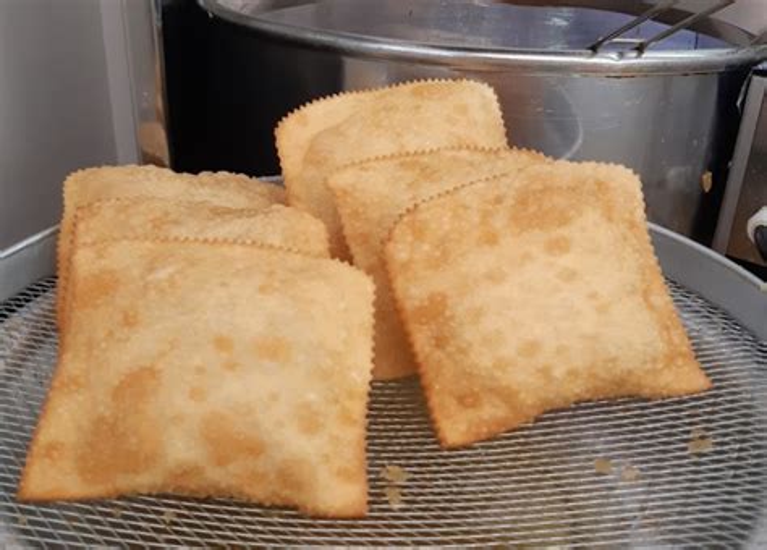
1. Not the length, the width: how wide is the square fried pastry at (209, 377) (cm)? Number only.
13.0
